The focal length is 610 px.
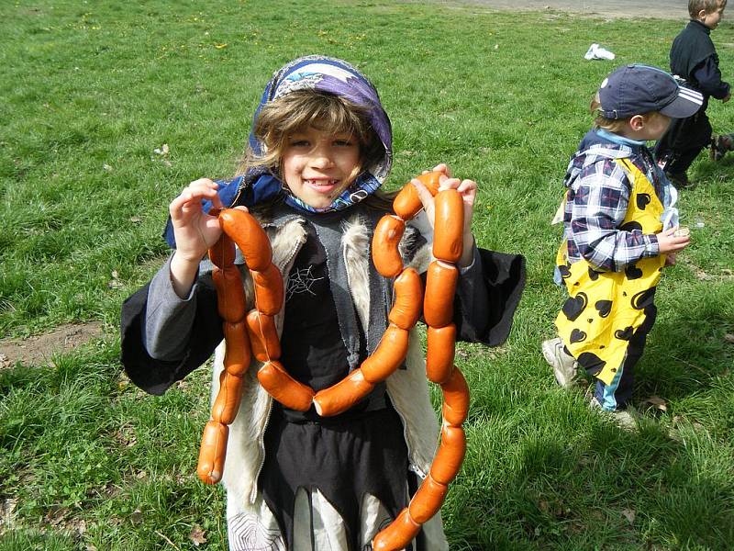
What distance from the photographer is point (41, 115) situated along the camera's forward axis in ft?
25.0

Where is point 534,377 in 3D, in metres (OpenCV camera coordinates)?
(0.94, 0.58, 3.41)

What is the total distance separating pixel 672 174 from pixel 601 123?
372 centimetres

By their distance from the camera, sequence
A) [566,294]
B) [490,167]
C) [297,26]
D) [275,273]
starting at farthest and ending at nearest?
[297,26], [490,167], [566,294], [275,273]

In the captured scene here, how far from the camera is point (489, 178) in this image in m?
6.02

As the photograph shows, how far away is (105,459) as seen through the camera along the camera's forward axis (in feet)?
9.59

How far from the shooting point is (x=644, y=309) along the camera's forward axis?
2934 millimetres

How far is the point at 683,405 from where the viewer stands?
326 centimetres

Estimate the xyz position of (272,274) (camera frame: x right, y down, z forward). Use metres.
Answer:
(-0.22, 0.00, 1.39)

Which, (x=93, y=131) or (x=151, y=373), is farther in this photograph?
(x=93, y=131)

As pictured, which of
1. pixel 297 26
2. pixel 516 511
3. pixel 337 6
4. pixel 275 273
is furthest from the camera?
pixel 337 6

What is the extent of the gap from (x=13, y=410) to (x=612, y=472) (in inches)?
118

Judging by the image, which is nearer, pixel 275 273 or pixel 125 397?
pixel 275 273

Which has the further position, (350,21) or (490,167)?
(350,21)

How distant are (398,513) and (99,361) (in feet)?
7.82

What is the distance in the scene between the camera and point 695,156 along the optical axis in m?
6.16

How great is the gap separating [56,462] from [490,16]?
18420 millimetres

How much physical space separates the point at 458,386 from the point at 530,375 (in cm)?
213

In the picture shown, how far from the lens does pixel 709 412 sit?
10.5ft

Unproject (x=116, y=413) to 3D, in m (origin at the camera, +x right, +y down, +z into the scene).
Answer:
(-1.33, 0.73, 3.22)

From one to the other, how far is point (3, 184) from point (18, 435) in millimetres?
3590

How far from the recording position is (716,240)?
4.92 m

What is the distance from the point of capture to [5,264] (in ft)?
14.4
